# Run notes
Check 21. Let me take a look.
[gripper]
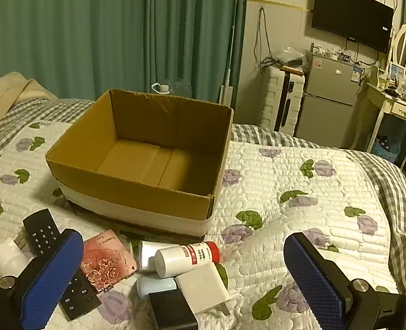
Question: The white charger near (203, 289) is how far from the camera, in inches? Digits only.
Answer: 9.6

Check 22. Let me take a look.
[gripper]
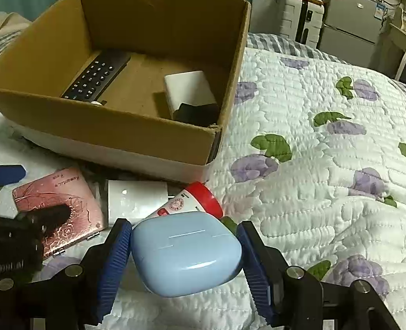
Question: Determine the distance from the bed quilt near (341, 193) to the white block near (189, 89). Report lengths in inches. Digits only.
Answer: 7.1

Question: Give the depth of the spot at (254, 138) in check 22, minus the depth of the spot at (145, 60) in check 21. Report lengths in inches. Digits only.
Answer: -73.8

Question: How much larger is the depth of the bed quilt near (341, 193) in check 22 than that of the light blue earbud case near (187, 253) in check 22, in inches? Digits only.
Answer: 3.1

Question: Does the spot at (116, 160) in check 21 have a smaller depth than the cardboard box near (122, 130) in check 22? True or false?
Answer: False

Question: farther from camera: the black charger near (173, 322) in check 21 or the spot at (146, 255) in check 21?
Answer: spot at (146, 255) in check 21

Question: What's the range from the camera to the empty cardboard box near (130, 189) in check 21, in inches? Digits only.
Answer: 10.1

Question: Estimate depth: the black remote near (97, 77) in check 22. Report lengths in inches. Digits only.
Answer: 10.2

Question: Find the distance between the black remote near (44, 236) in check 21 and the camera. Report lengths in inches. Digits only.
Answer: 9.4

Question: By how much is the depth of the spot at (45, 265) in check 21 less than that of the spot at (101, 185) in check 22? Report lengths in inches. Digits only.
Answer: 5.5

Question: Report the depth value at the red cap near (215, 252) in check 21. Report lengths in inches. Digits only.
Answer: 11.4

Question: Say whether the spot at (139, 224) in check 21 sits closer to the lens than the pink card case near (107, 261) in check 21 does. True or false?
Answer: False

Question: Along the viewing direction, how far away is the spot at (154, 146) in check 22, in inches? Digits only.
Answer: 6.3

